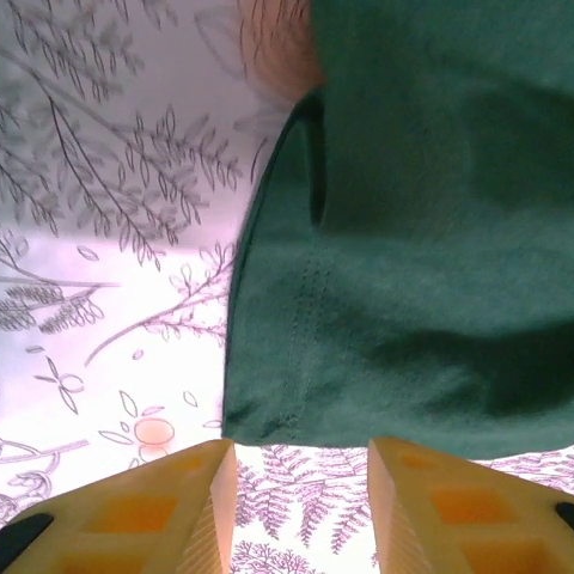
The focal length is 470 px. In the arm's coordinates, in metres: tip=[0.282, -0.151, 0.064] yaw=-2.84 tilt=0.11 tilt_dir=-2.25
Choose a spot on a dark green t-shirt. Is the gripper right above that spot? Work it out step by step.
Dark green t-shirt: at (452, 278)
Where the gripper would land: (285, 340)
Error right in the picture ≈ 0.049 m
Error up in the picture ≈ 0.018 m
Picture right, in the arm's axes = (cos(yaw), sin(yaw)) = (cos(-2.84), sin(-2.84)) = (-0.955, -0.297)
Picture up, in the arm's axes = (-sin(yaw), cos(yaw)) = (0.297, -0.955)
Move = error right × picture right + error up × picture up = 0.049 × (-0.955, -0.297) + 0.018 × (0.297, -0.955) = (-0.041, -0.032) m
New position = tip + move = (0.282, -0.151) + (-0.041, -0.032) = (0.241, -0.183) m
Length of the move = √((-0.041)² + (-0.032)²) = 0.052 m
Lined up (within 0.02 m)? 0.052 ≥ 0.02, so no
